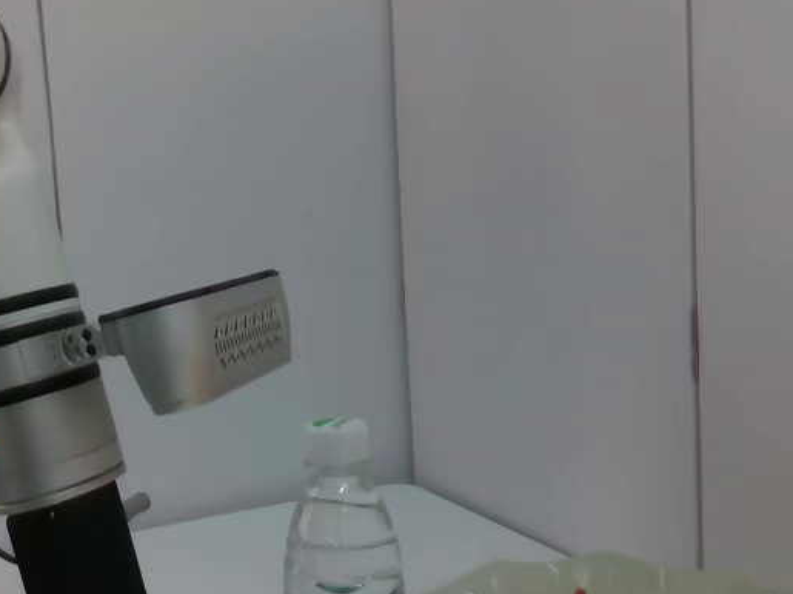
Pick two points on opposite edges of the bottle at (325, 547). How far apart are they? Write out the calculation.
Real size ≈ 5.5 cm
Edge pixels: (286, 549), (397, 544)
Apparent size = sqrt((397 - 286)^2 + (549 - 544)^2) = 111 px
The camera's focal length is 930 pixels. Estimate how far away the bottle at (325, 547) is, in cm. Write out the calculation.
Distance from the camera = focal length * real size / apparent size = 930 * 5.5 / 111 = 46.1 cm
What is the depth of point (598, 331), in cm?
69.8
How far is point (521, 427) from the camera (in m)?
0.800
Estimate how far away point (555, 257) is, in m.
0.738
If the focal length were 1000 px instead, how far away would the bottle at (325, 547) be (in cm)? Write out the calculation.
Distance from the camera = focal length * real size / apparent size = 1000 * 5.5 / 111 = 49.5 cm
